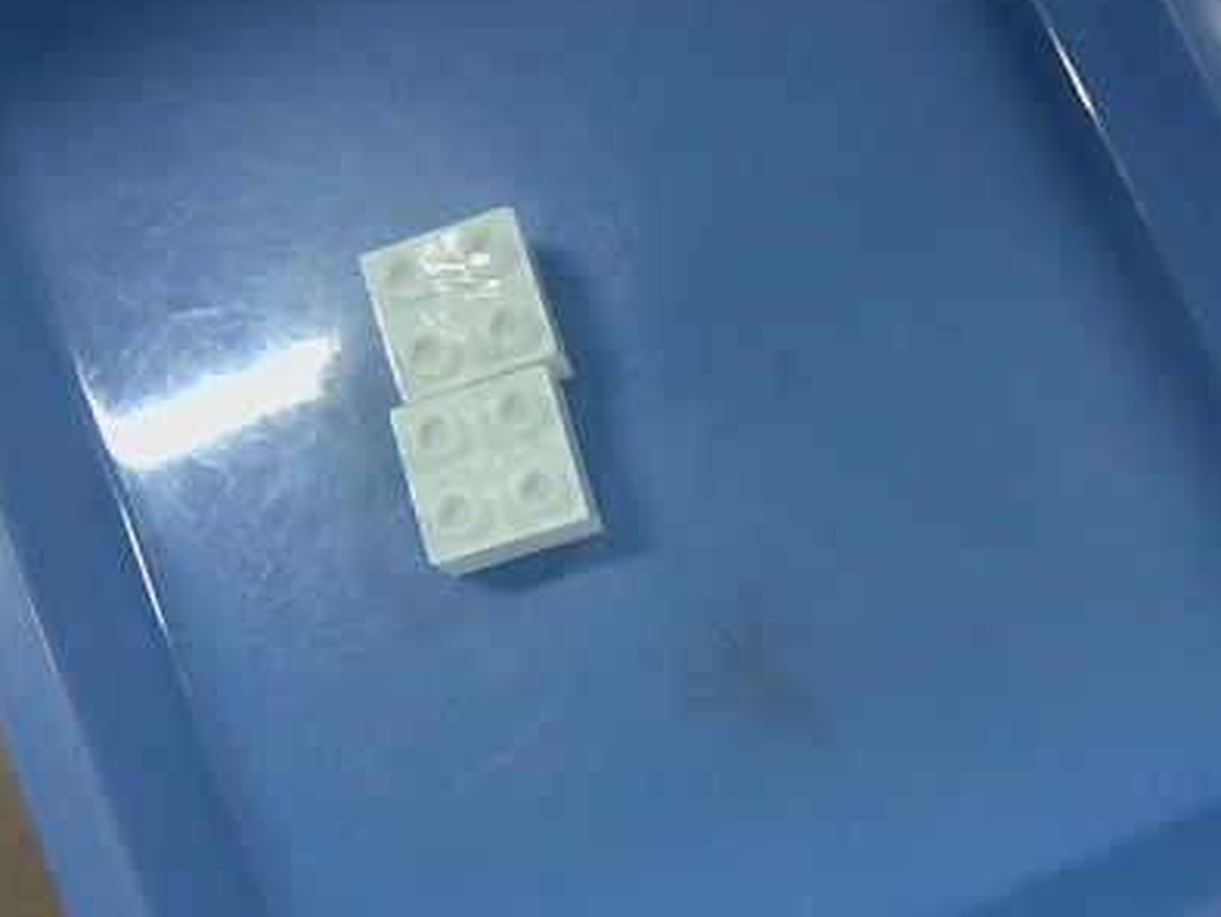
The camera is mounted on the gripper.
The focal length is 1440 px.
The direction the shallow rectangular blue plastic tray at pixel x=1058, y=676 must move sideways to be horizontally centred in the image is left.
If the shallow rectangular blue plastic tray at pixel x=1058, y=676 were picked up and set down at the block at pixel x=494, y=463, it would have traveled across the image to the left.
Toward the block at pixel x=494, y=463, the shallow rectangular blue plastic tray at pixel x=1058, y=676 must move in the image in this vertical direction: up.
